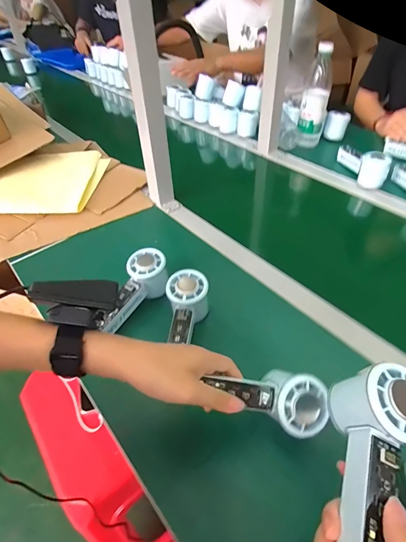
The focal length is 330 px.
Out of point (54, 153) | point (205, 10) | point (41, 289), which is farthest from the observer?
point (205, 10)

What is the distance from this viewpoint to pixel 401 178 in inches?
27.33

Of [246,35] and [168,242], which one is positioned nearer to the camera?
[168,242]

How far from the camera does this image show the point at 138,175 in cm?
83.2

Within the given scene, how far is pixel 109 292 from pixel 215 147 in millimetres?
846

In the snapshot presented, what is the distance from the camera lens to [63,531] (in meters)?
0.83

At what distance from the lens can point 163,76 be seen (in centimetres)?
129.6

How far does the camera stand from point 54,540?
820 millimetres

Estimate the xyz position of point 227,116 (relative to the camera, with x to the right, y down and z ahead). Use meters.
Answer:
(0.069, -0.437, 0.917)

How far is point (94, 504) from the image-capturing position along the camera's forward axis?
0.49m

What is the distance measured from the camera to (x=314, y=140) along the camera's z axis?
0.86m

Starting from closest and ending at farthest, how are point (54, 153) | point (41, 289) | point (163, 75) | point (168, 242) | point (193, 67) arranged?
point (41, 289)
point (168, 242)
point (54, 153)
point (193, 67)
point (163, 75)

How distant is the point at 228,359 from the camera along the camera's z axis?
0.35 metres

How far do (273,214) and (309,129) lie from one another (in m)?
0.26

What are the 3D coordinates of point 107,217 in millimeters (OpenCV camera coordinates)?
(-196, -109, 666)

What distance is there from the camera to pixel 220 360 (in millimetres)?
341

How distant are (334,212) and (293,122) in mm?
312

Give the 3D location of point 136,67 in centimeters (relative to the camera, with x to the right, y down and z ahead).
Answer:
(-10.7, -32.8, 52.4)

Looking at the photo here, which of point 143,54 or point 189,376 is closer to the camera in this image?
point 189,376

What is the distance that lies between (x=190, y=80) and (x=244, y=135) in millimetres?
321

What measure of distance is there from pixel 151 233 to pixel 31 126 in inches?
17.86

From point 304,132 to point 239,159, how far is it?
0.23 meters
